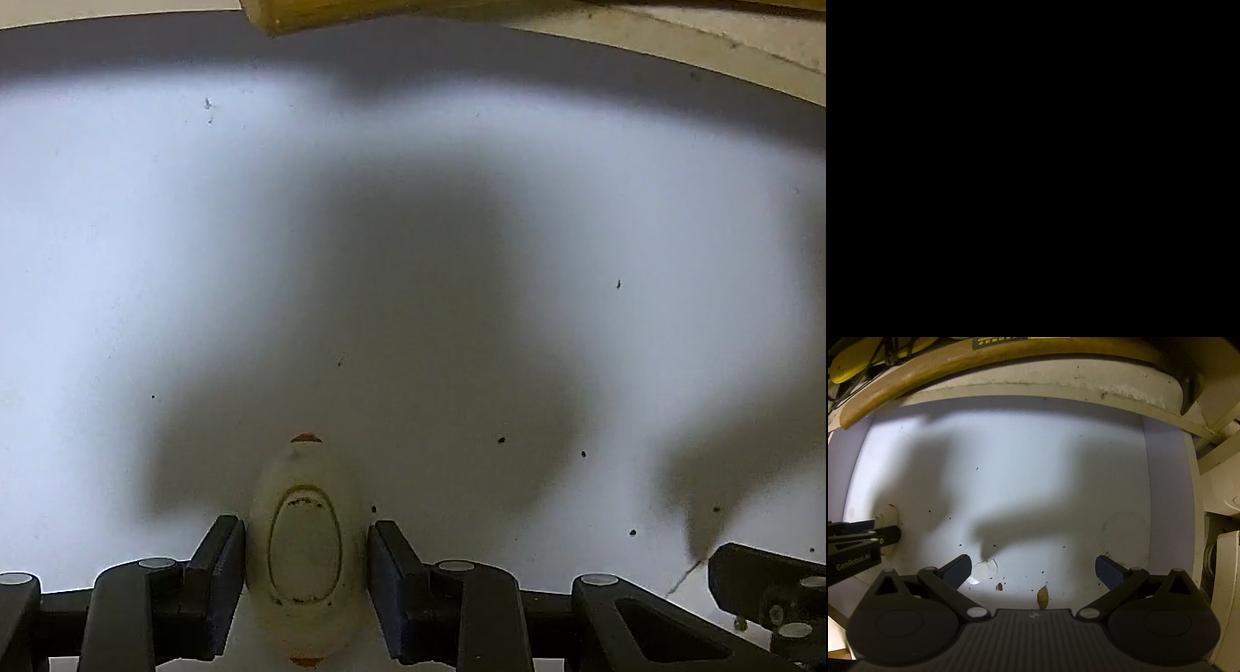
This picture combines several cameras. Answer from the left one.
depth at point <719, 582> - 15.4 centimetres
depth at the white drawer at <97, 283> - 16.9 centimetres
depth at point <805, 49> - 13.9 centimetres
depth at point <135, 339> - 16.7 centimetres
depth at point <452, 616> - 9.8 centimetres
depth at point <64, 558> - 14.6 centimetres
